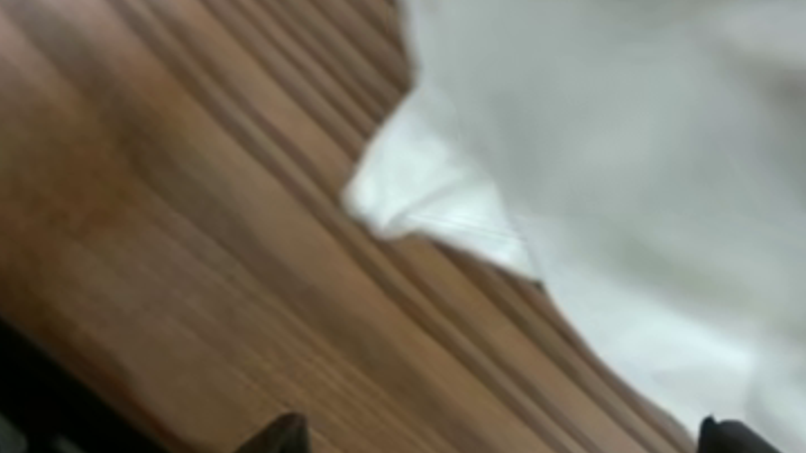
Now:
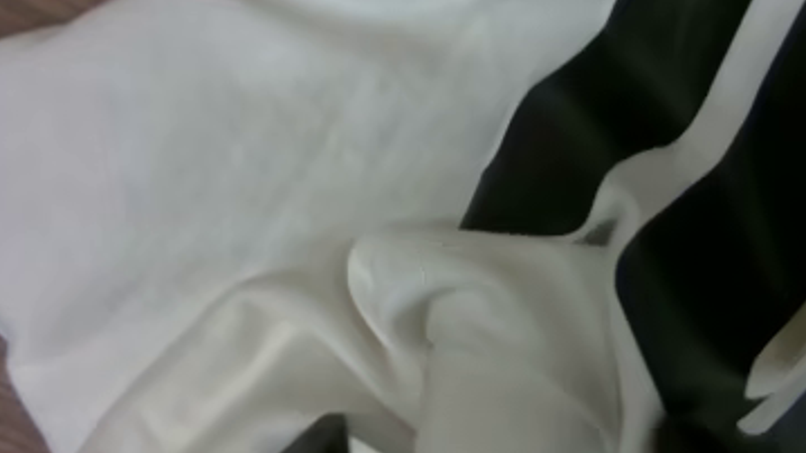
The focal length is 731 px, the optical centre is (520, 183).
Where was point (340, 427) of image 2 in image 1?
on the gripper
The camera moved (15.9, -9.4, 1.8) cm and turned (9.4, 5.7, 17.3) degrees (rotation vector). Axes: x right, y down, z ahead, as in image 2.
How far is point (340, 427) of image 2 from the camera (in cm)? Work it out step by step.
In image 1: it moves with the camera, so can't triangulate
Depth ≈ 8.8 cm
